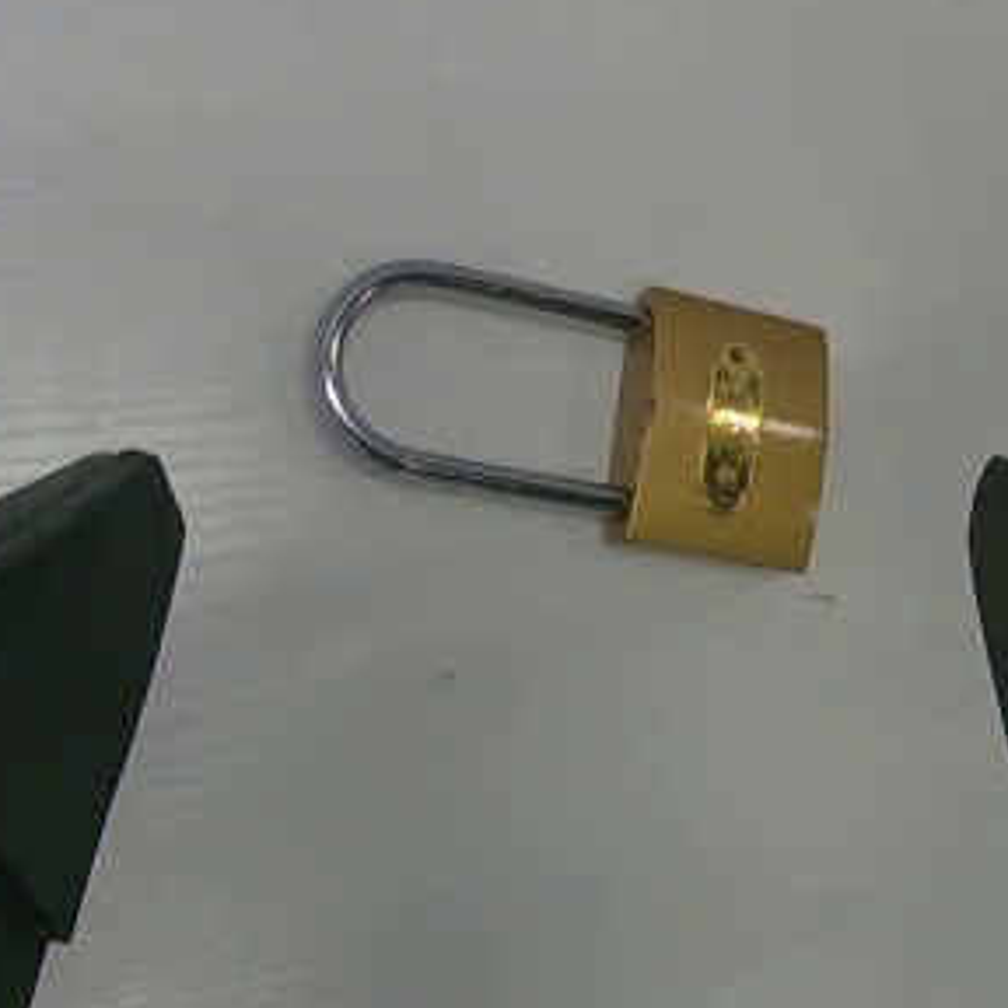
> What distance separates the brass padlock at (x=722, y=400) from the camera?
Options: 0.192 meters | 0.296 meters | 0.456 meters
0.296 meters
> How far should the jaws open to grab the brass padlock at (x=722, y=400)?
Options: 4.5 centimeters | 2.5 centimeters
4.5 centimeters
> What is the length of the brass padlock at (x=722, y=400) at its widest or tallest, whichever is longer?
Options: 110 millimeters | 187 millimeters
110 millimeters
